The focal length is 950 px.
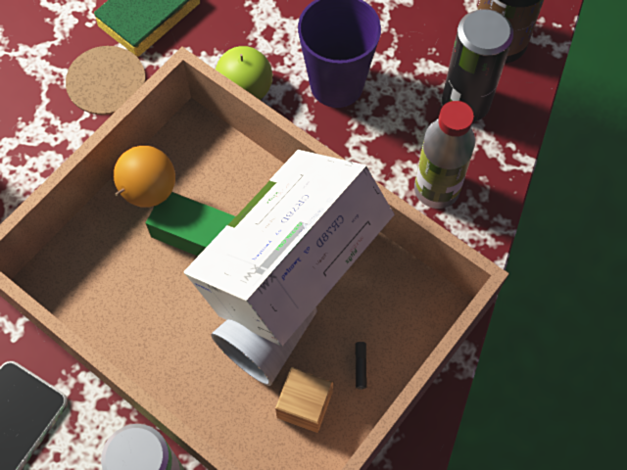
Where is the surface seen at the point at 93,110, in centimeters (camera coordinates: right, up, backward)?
(-23.6, 13.4, -102.3)

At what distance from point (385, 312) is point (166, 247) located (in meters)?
0.230

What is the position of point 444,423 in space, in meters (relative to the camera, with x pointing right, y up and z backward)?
(0.123, -0.177, -0.891)

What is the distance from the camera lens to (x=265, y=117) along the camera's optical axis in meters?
0.938

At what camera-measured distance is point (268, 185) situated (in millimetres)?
889

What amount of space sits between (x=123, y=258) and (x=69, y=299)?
0.066m

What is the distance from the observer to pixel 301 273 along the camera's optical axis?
0.816 metres

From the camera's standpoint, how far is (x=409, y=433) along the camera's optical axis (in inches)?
34.94

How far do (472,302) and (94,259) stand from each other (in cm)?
37.7

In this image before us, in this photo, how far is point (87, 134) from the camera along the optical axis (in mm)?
1015

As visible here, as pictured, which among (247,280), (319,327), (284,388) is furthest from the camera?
(319,327)

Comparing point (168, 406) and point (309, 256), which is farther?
point (168, 406)

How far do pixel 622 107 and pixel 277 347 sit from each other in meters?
1.433

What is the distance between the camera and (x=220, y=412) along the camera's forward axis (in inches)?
35.12

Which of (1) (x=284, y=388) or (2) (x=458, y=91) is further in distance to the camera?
(2) (x=458, y=91)

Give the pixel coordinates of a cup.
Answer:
(338, 41)

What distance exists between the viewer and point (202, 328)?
36.43 inches

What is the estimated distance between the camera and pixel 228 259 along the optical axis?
0.834 metres

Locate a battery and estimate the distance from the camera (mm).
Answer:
(361, 365), 900 mm
